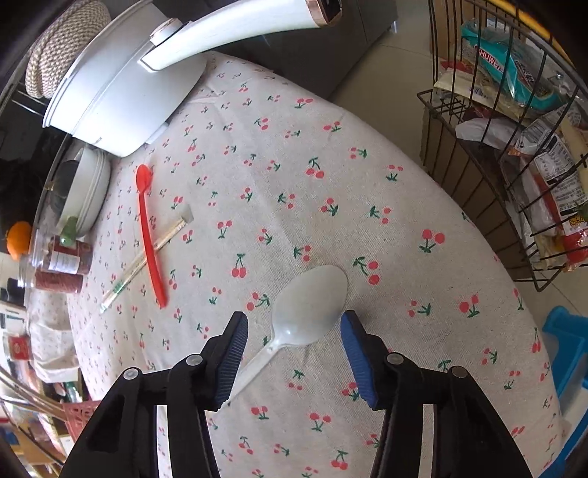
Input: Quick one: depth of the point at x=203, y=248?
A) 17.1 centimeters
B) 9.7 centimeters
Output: A
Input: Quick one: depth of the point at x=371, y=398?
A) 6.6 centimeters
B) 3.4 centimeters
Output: A
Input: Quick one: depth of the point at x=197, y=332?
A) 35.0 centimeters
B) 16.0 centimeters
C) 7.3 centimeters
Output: B
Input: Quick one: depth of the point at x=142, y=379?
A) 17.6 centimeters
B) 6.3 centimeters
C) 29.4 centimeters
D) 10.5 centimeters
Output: B
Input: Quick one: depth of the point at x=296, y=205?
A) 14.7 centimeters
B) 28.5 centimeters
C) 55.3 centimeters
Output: A
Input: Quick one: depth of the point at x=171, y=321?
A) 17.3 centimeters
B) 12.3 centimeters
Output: A
